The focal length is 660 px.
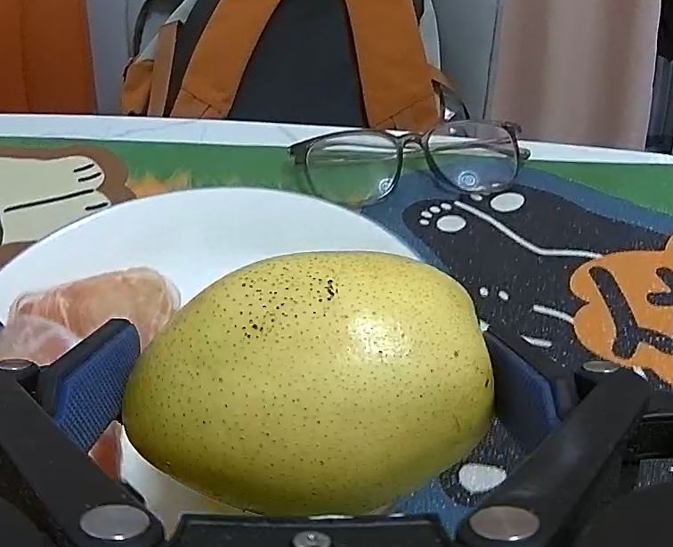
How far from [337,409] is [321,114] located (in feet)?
1.777

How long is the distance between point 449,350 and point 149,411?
0.054 metres

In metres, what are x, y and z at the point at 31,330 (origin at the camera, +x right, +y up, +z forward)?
(-0.124, -0.026, 0.253)

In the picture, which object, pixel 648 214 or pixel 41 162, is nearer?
pixel 648 214

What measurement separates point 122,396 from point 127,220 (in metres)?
0.198

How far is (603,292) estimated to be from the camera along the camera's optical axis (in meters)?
0.301

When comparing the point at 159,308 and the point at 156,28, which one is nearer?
the point at 159,308

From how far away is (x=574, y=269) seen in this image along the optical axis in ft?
1.038

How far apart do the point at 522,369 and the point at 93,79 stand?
1000mm

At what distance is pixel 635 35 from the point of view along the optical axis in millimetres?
1305

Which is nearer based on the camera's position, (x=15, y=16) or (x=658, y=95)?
(x=15, y=16)

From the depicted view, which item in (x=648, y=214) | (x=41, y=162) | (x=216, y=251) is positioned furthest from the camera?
(x=41, y=162)

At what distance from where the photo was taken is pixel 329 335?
0.359 ft

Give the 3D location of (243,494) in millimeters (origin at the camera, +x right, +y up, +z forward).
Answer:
(-16, -39, 110)

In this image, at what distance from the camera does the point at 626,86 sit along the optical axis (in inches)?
54.92

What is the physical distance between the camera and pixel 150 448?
0.114 metres

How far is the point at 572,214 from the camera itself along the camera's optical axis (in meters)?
0.350

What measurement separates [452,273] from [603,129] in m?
1.340

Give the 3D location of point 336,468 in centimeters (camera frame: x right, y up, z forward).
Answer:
(0.0, -3.2, 10.7)

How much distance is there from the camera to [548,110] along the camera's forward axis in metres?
1.467

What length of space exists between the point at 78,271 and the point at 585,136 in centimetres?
143.9

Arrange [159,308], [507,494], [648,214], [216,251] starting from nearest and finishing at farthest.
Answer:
1. [507,494]
2. [159,308]
3. [216,251]
4. [648,214]

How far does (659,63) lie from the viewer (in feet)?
4.646
